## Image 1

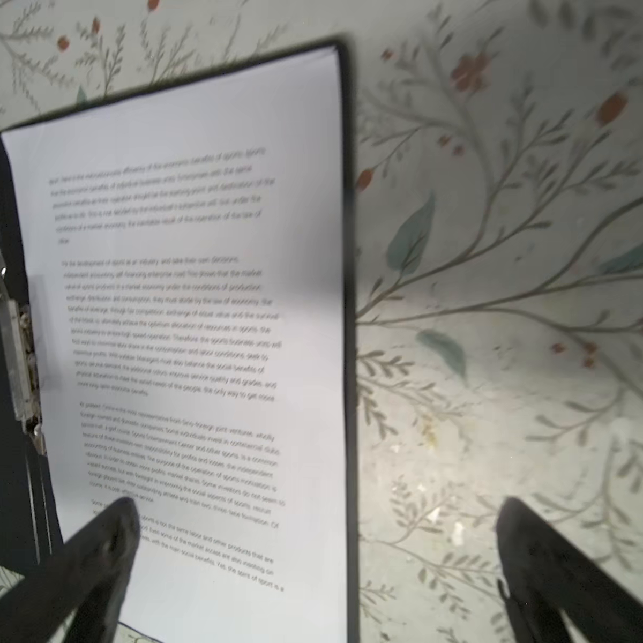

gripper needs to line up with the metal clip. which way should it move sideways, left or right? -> left
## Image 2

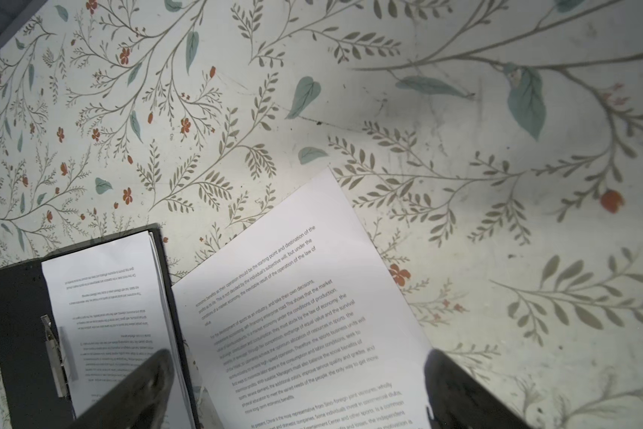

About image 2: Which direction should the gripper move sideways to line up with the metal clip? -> left
